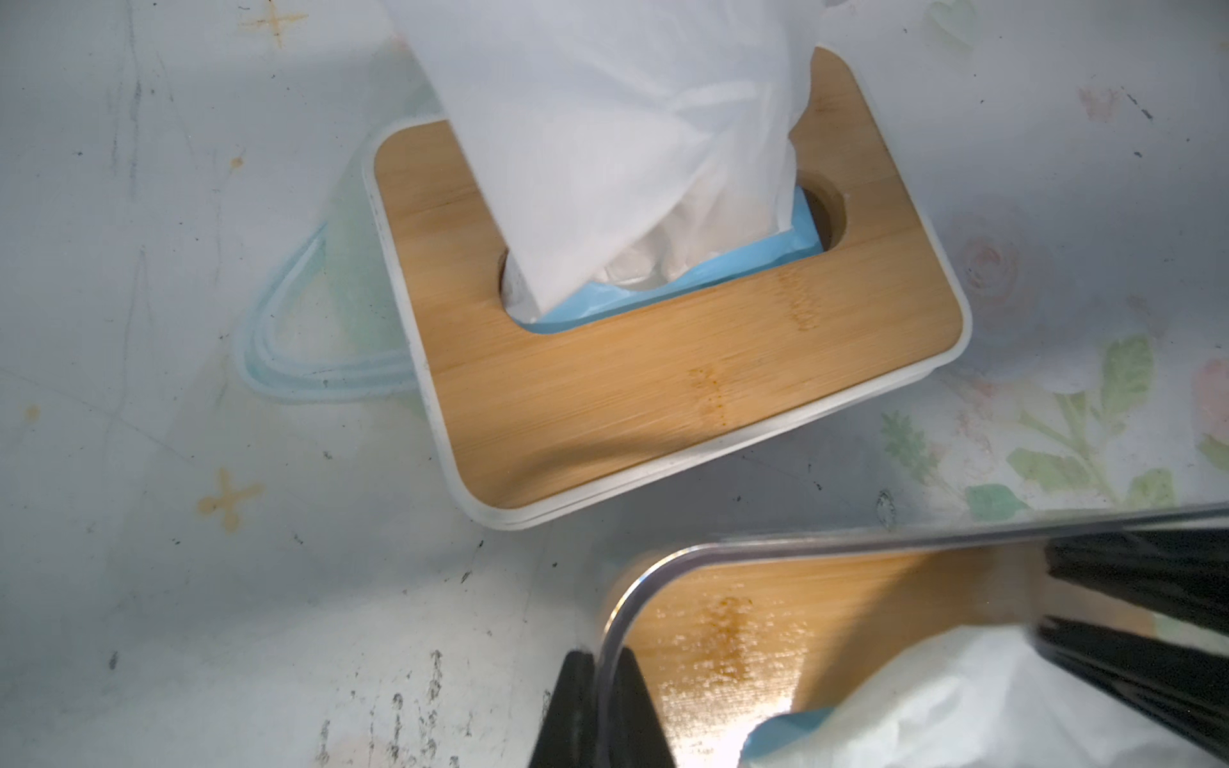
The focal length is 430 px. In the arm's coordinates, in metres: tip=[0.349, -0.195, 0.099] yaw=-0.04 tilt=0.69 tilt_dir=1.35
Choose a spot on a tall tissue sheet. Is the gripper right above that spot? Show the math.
Tall tissue sheet: at (625, 110)
Spot straight below the gripper: (571, 587)
Gap right in the image ≈ -0.003 m
Gap up in the image ≈ 0.083 m
Image right, in the arm's axes = (cos(yaw), sin(yaw)) = (cos(-0.04), sin(-0.04)) = (0.999, -0.040)
Image up, in the arm's axes = (-sin(yaw), cos(yaw)) = (0.040, 0.999)
Move = gap right × image right + gap up × image up = -0.003 × (0.999, -0.040) + 0.083 × (0.040, 0.999) = (0.000, 0.083) m
New position = tip + move = (0.349, -0.195) + (0.000, 0.083) = (0.349, -0.112) m
Distance to move = √(0.000² + 0.083²) = 0.083 m
Lined up (within 0.02 m)? 0.083 ≥ 0.02, so no
